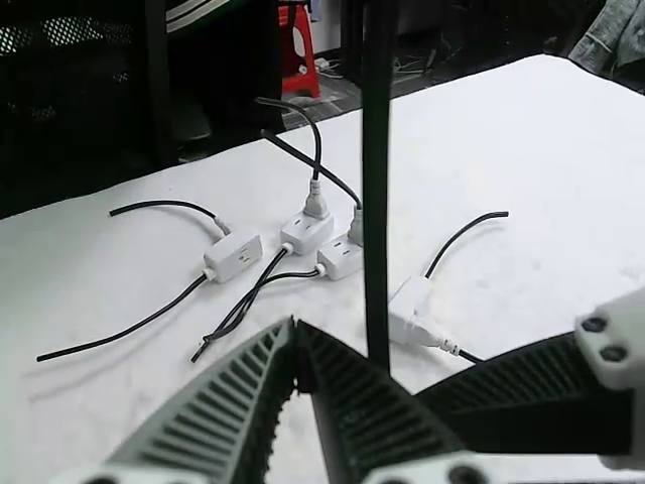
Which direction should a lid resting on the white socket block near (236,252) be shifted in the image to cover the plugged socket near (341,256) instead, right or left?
right

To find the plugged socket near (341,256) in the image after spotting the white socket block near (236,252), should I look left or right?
right

